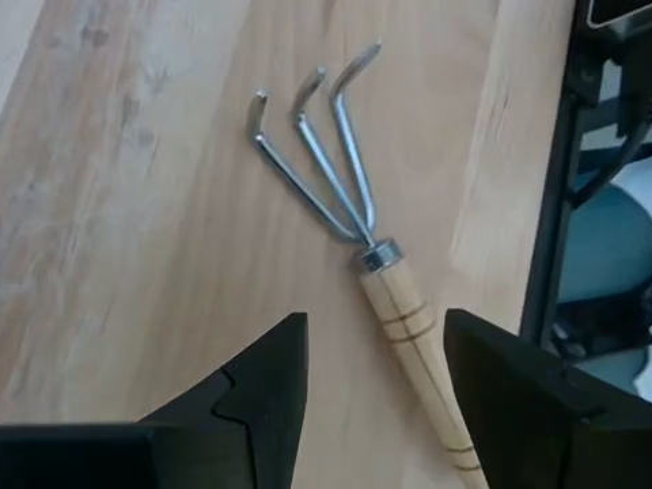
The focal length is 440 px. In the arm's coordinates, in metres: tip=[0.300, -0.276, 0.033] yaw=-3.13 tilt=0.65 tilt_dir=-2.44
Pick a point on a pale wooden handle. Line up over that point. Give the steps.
Pale wooden handle: at (405, 315)
Going straight down, the gripper lands at: (310, 313)
Error right in the image ≈ 0.026 m
Error up in the image ≈ 0.000 m
Image right, in the arm's axes = (cos(yaw), sin(yaw)) = (cos(-3.13), sin(-3.13)) = (-1.000, -0.012)
Image up, in the arm's axes = (-sin(yaw), cos(yaw)) = (0.012, -1.000)
Move = error right · image right + error up · image up = 0.026 · (-1.000, -0.012) + 0.000 · (0.012, -1.000) = (-0.026, 0.000) m
New position = tip + move = (0.300, -0.276) + (-0.026, 0.000) = (0.274, -0.276) m
Distance to move = √((-0.026)² + 0.000²) = 0.026 m
Already lined up (within 0.02 m)? 0.026 ≥ 0.02, so no
